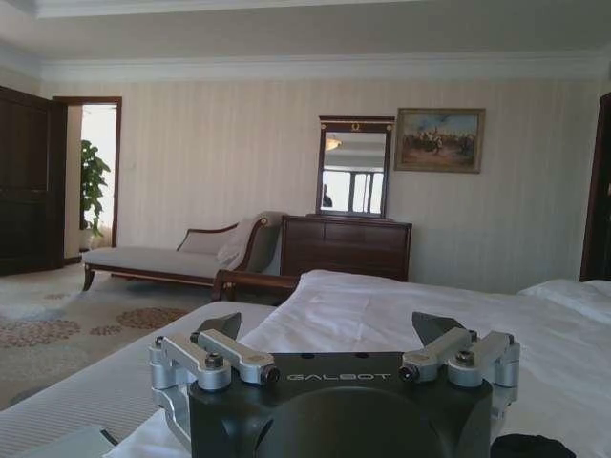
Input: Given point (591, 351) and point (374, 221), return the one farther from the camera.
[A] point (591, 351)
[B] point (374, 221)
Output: [B] point (374, 221)
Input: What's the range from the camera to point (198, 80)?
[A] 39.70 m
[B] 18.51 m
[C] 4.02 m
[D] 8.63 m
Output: [C] 4.02 m
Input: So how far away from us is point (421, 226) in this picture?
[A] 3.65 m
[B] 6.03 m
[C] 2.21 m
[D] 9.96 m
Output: [A] 3.65 m
